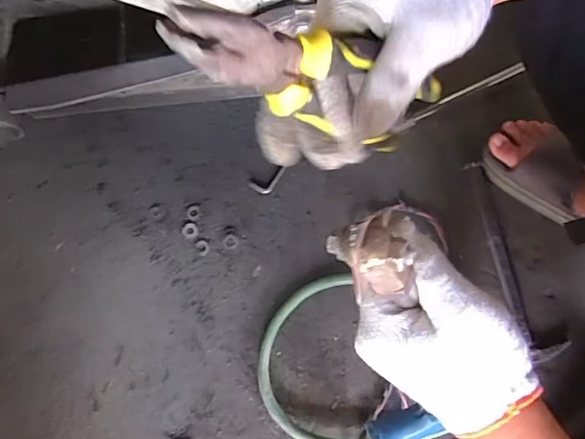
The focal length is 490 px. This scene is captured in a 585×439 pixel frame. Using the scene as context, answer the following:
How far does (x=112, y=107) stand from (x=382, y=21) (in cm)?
65.4

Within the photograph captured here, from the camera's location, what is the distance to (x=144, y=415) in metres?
0.694

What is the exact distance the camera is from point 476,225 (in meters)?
0.756

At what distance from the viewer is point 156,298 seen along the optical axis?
749mm

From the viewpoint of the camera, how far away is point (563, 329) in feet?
2.306

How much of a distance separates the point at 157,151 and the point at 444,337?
647mm

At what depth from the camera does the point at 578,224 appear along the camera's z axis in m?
0.600

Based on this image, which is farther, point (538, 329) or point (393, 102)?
point (538, 329)

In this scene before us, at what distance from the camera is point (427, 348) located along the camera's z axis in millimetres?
261

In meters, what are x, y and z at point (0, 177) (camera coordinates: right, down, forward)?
(-0.483, -0.070, 0.806)

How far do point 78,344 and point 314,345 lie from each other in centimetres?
35.6

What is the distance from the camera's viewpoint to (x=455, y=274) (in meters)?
0.262

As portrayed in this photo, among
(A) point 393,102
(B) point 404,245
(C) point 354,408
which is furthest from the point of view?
(C) point 354,408

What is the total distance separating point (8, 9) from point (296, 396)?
80.8 centimetres

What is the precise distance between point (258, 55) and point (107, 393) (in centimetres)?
63.9

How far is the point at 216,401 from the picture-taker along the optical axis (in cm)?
70.0

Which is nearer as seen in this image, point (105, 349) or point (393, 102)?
point (393, 102)

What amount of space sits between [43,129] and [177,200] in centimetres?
26.5

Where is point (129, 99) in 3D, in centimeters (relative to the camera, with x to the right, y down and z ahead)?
(-26.9, -19.8, 80.3)

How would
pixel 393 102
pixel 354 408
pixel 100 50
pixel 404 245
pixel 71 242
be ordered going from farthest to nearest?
pixel 100 50 → pixel 71 242 → pixel 354 408 → pixel 393 102 → pixel 404 245

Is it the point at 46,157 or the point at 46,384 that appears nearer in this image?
the point at 46,384

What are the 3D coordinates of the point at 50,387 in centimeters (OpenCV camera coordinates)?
(-35.5, 24.6, 71.4)

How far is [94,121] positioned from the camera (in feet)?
2.660
